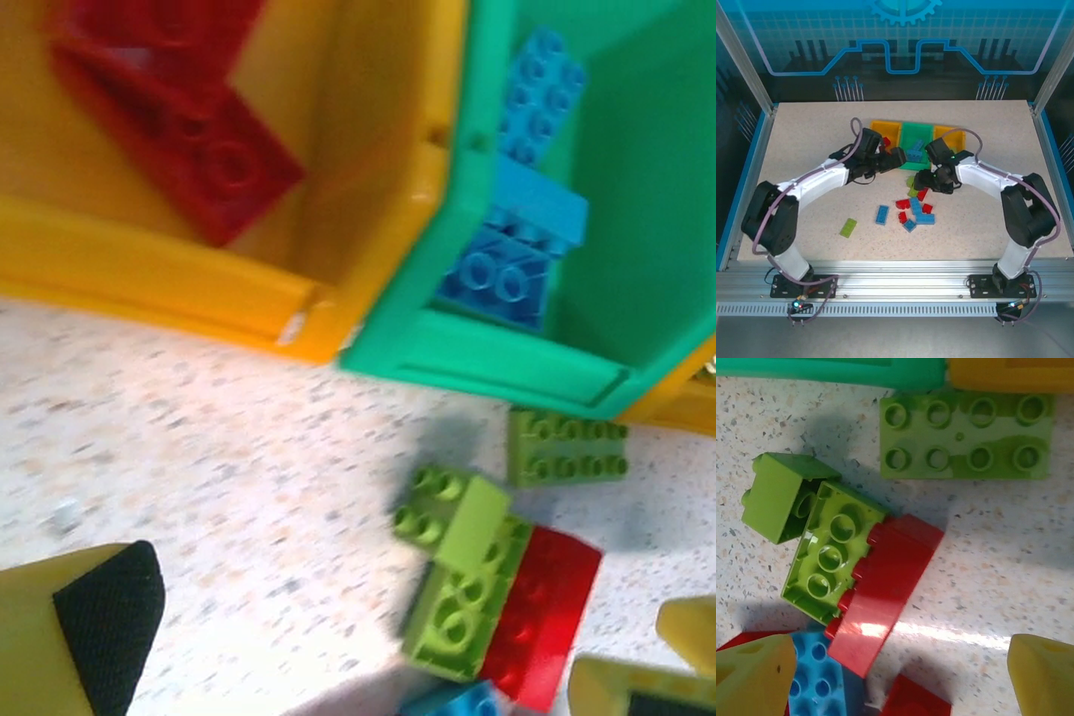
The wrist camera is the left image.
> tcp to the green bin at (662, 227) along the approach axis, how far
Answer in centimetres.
about 16.2 cm
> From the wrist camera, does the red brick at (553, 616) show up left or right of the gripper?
right
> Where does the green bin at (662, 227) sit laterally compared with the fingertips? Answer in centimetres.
right 8.5 cm
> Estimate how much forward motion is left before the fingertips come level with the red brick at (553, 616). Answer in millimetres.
about 85 mm
